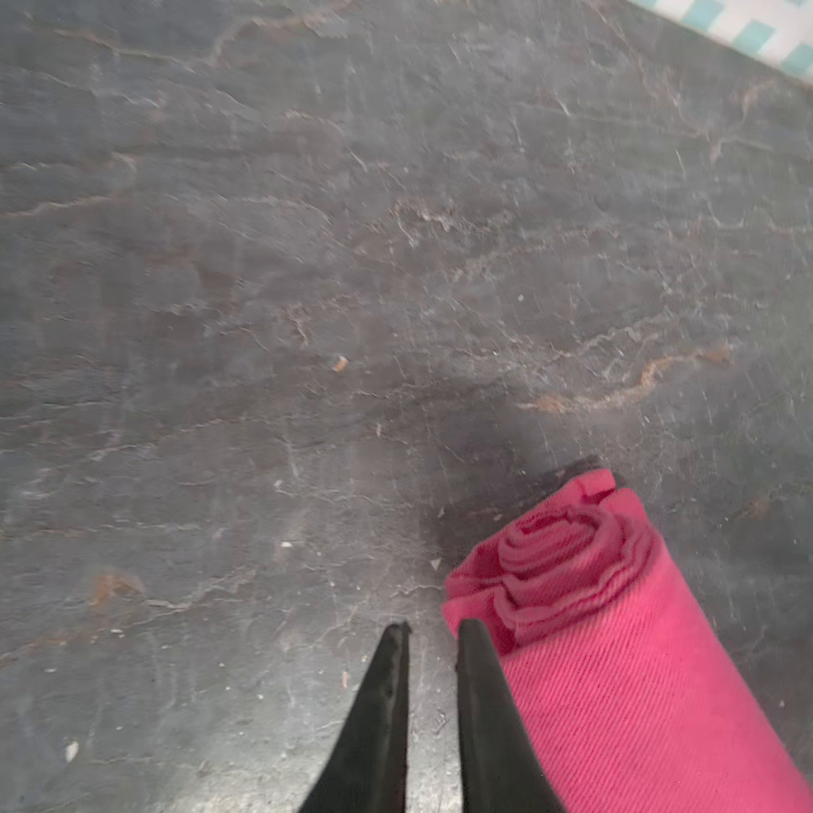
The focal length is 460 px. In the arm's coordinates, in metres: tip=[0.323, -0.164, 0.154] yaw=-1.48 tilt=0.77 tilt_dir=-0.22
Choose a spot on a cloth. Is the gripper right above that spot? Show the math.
Cloth: pixel (649, 730)
Spot straight below the gripper: (353, 576)
Offset right in the picture ≈ 0.090 m
Offset up in the picture ≈ -0.039 m
Picture right, in the arm's axes = (cos(yaw), sin(yaw)) = (cos(-1.48), sin(-1.48)) = (0.091, -0.996)
Picture up, in the arm's axes = (-sin(yaw), cos(yaw)) = (0.996, 0.091)
Move = offset right × picture right + offset up × picture up = 0.090 × (0.091, -0.996) + (-0.039) × (0.996, 0.091) = (-0.031, -0.093) m
New position = tip + move = (0.323, -0.164) + (-0.031, -0.093) = (0.292, -0.257) m
Length of the move = √((-0.031)² + (-0.093)²) = 0.098 m
Lined up (within 0.02 m)? 0.098 ≥ 0.02, so no
